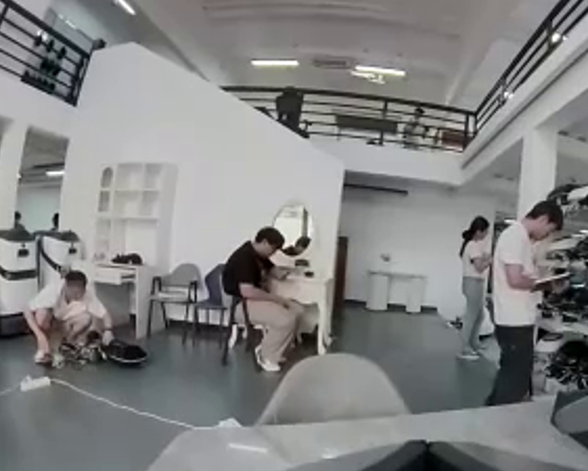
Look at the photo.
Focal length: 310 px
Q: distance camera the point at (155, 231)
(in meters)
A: I'd estimate 4.05 m.
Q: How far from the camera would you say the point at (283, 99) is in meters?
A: It's roughly 5.98 m from the lens.
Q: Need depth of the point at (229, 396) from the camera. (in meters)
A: I'd say 2.27 m.
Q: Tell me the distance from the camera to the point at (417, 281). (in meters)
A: I'd say 5.50 m.
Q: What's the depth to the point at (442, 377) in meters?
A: About 2.57 m.
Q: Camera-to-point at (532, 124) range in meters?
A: It's 2.35 m away.
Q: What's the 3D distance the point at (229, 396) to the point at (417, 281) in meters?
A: roughly 4.27 m
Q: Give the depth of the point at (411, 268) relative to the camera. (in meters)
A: I'd say 5.60 m.
